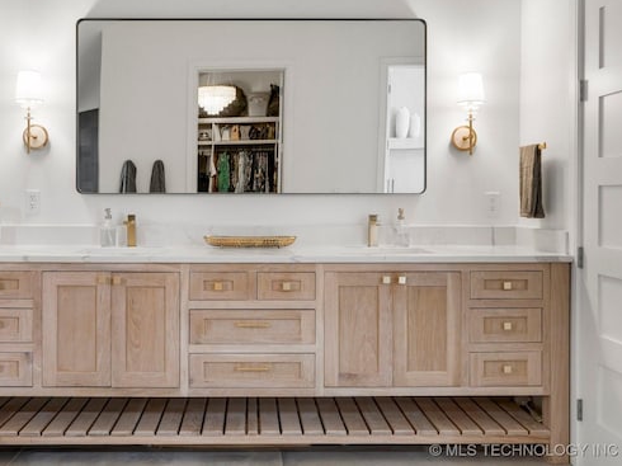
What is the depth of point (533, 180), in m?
2.473
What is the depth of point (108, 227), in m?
2.695
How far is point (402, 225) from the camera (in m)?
2.707
